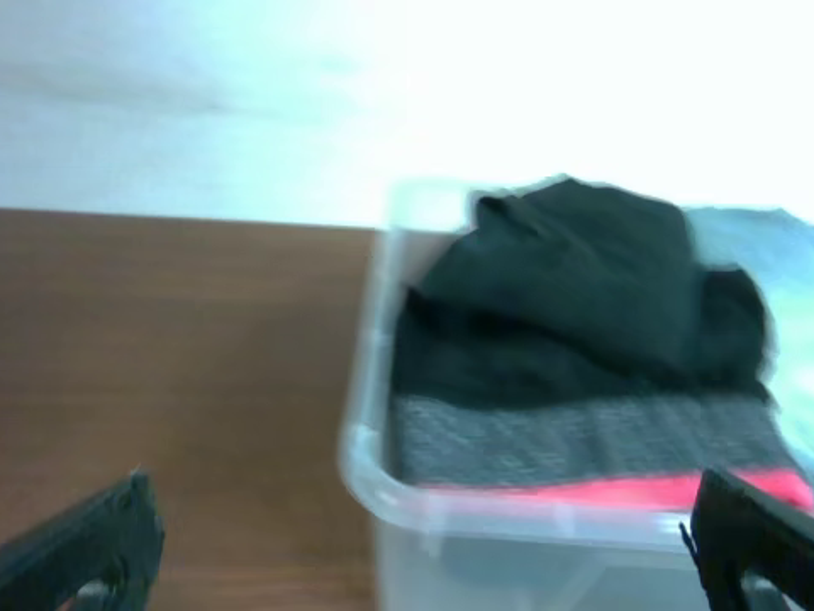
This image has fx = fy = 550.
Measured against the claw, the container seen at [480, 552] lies right.
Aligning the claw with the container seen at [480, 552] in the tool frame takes 1.9 centimetres right and 10.2 centimetres down.
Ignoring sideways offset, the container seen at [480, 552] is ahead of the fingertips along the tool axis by 7.5 centimetres.
